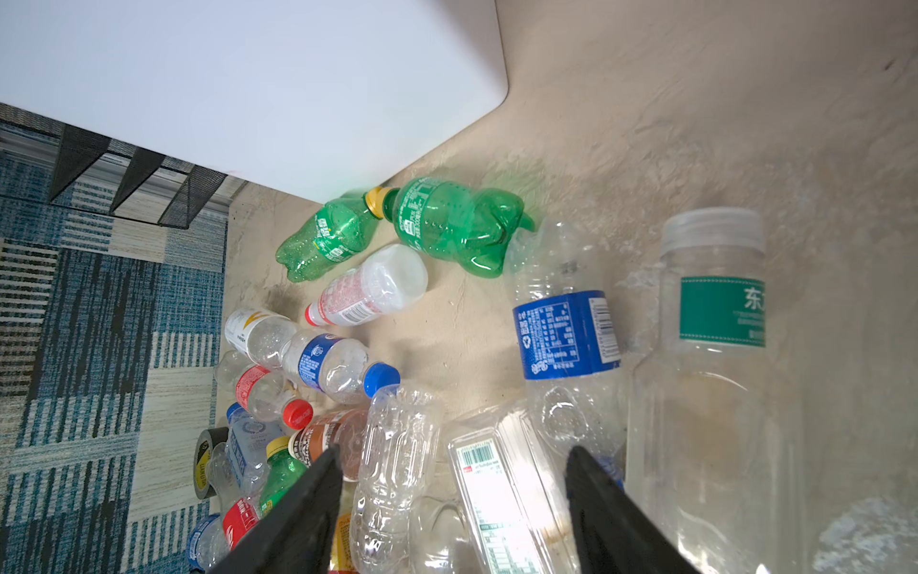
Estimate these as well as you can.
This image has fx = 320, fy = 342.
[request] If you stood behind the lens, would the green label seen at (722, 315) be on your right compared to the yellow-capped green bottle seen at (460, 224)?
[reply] yes
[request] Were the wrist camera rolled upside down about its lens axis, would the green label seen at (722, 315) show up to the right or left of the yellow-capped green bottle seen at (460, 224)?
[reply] left
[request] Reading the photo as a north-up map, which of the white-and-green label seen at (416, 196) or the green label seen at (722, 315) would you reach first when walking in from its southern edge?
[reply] the green label
